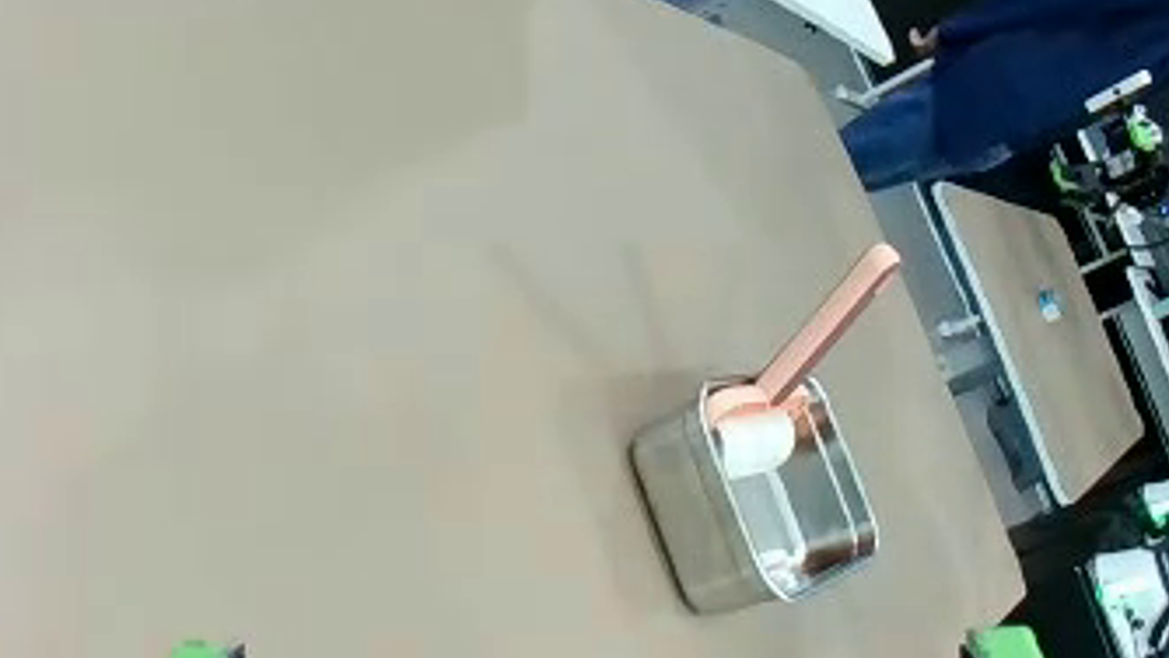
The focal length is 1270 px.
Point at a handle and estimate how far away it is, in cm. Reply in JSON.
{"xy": [883, 260], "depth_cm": 67.4}
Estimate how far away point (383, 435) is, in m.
0.529
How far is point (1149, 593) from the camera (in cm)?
205.5
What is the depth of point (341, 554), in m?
0.481
